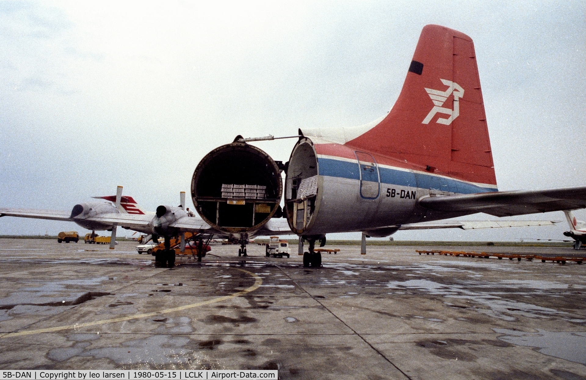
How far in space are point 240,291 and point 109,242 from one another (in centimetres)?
6655

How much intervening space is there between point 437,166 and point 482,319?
22.3 ft

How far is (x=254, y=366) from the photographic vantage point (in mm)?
3447

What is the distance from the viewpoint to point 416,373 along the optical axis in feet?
11.0

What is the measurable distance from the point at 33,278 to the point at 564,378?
1257cm

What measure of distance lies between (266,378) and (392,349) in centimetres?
168

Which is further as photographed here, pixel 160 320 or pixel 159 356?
pixel 160 320

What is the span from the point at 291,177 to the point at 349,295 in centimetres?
487

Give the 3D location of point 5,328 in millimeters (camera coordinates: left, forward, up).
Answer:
(3905, 4711, -1885)

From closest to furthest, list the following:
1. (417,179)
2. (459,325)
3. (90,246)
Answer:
(459,325)
(417,179)
(90,246)

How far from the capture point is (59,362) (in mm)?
3465

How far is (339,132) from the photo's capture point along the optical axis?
1076 cm

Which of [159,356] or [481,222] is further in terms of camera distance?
[481,222]

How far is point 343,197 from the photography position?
9.52 m

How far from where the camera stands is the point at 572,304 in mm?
7508

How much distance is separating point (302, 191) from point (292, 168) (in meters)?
1.14

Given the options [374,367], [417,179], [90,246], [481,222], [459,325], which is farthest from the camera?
[90,246]

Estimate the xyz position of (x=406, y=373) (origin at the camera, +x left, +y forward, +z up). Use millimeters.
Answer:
(-1101, 3354, -1773)

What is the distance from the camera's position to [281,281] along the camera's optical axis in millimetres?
10703

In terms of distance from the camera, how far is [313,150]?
9.97m

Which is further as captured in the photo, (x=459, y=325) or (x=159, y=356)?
(x=459, y=325)

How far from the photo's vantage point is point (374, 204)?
1005cm

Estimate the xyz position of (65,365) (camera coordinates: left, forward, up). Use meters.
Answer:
(2.24, 3.40, -1.72)
